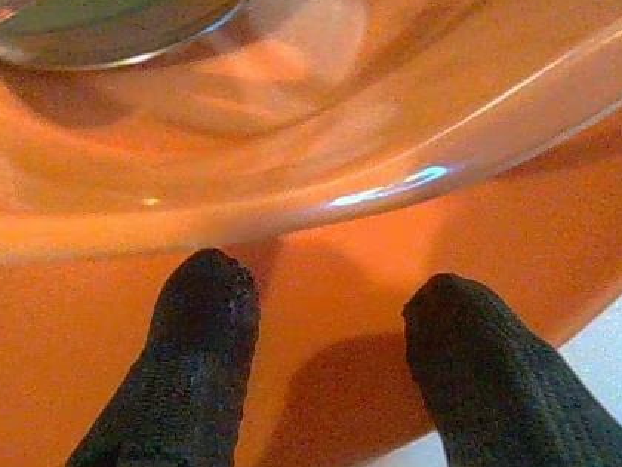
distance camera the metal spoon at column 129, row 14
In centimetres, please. 11.8
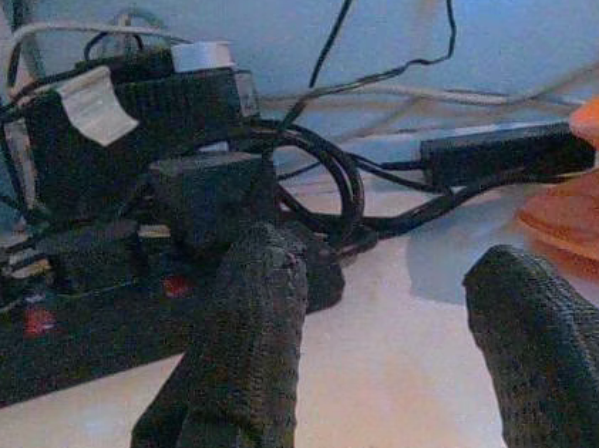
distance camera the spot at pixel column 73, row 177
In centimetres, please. 43.9
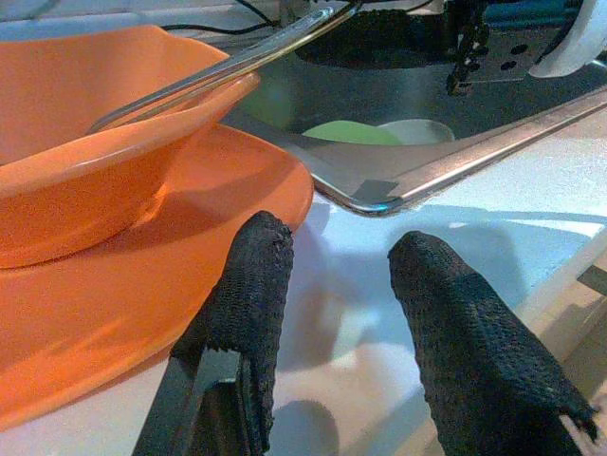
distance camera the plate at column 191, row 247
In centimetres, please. 15.8
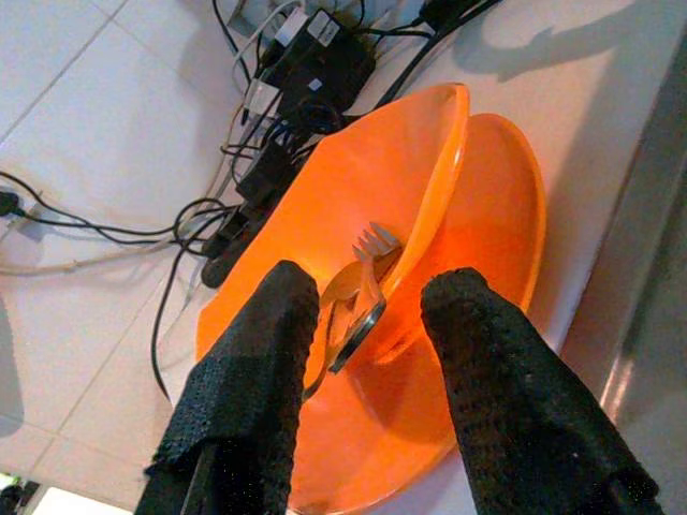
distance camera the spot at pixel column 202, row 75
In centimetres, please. 72.0
